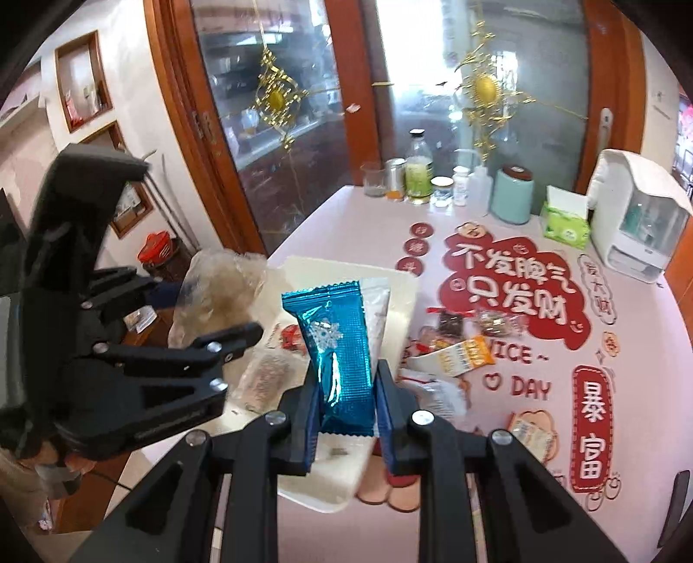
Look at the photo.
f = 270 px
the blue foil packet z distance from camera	10.9 centimetres.
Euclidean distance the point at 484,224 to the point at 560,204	22.7 centimetres.
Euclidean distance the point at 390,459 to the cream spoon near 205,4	Cream spoon not found.
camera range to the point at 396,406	8.7 centimetres.
